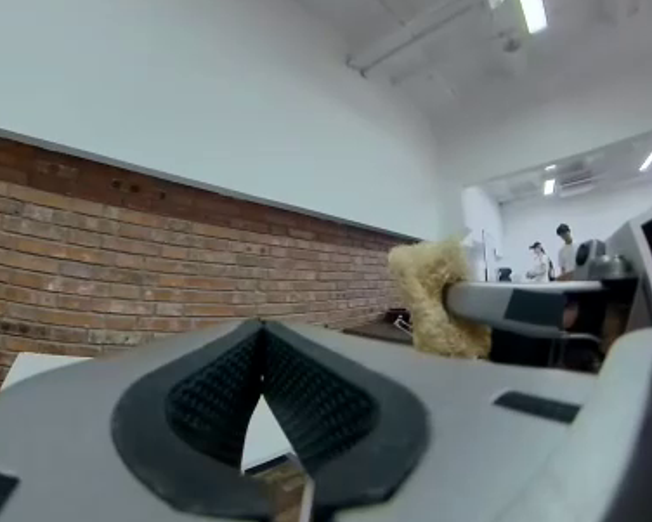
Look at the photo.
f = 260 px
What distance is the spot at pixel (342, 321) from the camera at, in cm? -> About 181.2 centimeters.
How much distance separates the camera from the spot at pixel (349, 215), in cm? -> About 167.4 centimeters.
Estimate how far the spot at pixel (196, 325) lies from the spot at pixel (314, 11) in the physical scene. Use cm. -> About 249.0 centimeters.
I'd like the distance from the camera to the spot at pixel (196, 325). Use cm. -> About 105.5 centimeters.
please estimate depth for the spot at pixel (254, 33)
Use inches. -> About 44.1 inches.
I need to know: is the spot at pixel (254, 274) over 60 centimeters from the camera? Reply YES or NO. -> YES.
